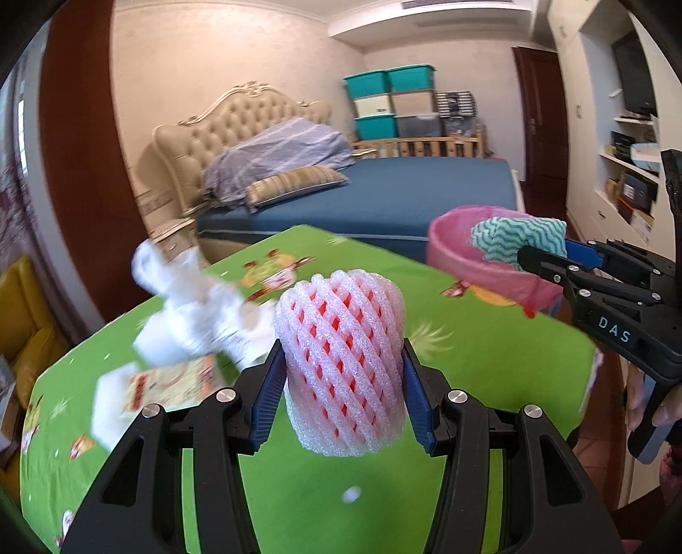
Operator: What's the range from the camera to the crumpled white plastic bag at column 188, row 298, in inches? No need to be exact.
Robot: About 8 inches.
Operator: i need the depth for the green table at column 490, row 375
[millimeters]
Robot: Its depth is about 192 millimeters.
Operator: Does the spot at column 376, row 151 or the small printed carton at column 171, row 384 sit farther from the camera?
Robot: The farther one is the spot at column 376, row 151.
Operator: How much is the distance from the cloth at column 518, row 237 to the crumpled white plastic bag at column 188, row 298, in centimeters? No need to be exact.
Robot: roughly 27 centimeters
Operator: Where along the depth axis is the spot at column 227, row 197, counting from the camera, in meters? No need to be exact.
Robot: It's roughly 1.52 meters from the lens.
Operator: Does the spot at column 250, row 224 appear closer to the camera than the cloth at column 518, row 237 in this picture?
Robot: no
